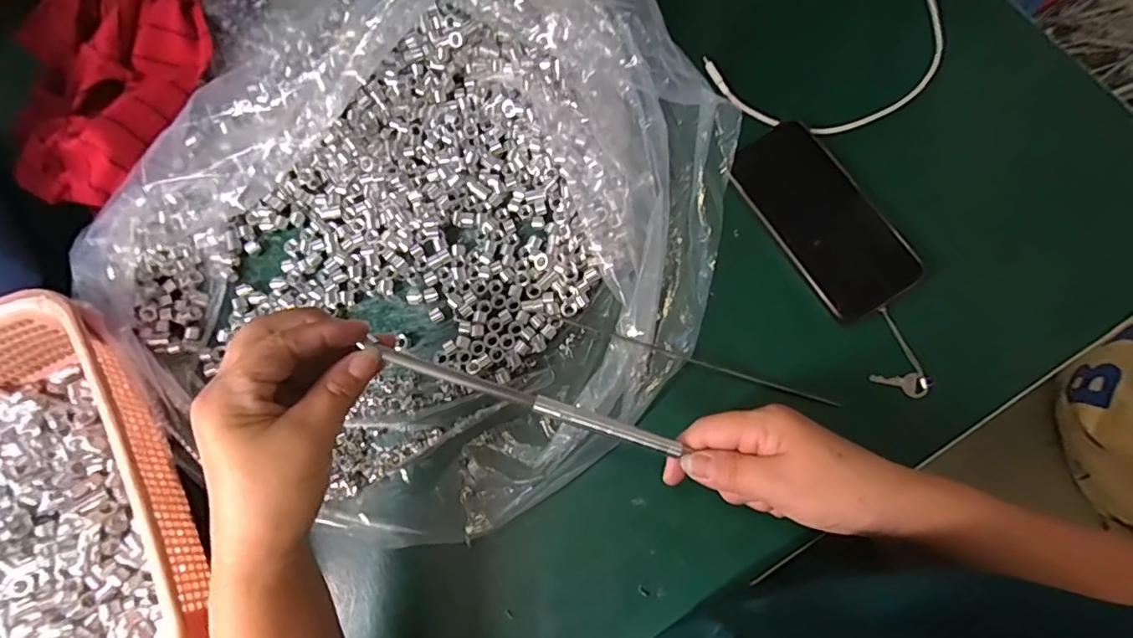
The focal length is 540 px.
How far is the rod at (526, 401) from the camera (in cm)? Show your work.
Endpoints: (359, 344), (684, 452)
Physical span ≈ 20.6 cm
Apparent span = √((684 − 359)² + (452 − 344)²) = 342 px
Depth = focal length × physical span / apparent span = 540 × 20.6 / 342 = 32.5 cm
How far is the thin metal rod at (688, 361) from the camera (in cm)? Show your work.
Endpoints: (565, 321), (840, 406)
Physical span ≈ 21.2 cm
Apparent span = √((840 − 565)² + (406 − 321)²) = 288 px
Depth = focal length × physical span / apparent span = 540 × 21.2 / 288 = 39.8 cm
